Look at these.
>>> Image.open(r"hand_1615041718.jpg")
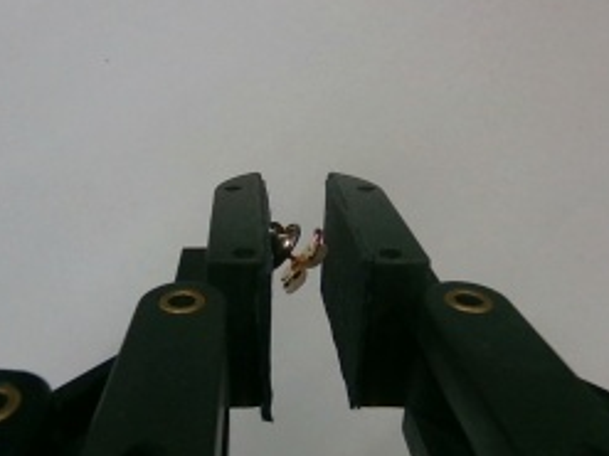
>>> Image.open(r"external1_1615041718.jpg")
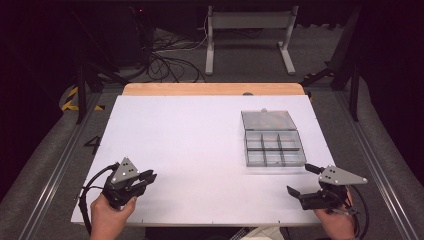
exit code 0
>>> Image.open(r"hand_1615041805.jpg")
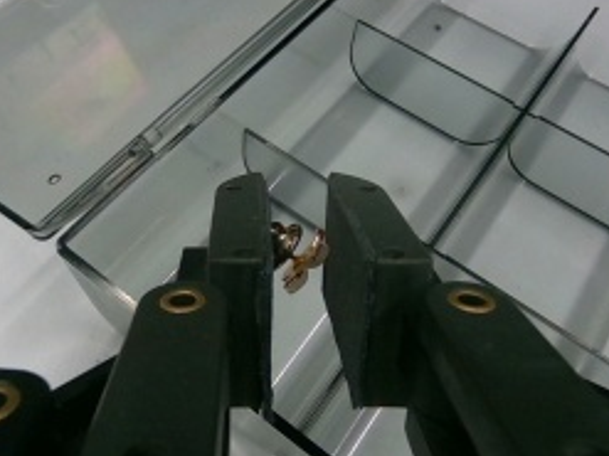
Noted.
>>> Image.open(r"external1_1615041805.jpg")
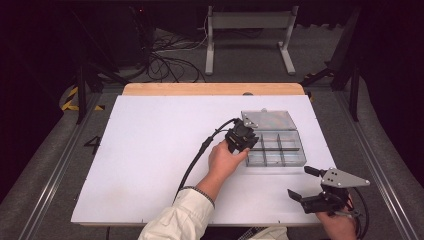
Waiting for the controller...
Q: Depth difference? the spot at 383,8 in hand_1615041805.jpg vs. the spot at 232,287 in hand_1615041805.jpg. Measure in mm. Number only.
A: 120
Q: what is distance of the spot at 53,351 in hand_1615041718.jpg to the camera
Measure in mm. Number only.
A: 184
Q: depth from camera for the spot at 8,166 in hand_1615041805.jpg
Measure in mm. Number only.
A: 168
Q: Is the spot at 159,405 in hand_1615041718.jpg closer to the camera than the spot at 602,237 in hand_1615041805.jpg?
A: Yes.
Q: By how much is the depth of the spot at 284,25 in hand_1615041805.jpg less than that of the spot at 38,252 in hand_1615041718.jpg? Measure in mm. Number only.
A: 52
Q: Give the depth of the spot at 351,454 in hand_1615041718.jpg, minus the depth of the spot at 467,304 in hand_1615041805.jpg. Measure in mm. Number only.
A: 92
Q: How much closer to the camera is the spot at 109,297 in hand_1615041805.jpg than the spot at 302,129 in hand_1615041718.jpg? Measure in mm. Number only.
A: 125
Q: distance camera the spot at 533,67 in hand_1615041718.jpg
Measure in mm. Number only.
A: 257
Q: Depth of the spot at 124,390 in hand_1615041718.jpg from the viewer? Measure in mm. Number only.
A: 58
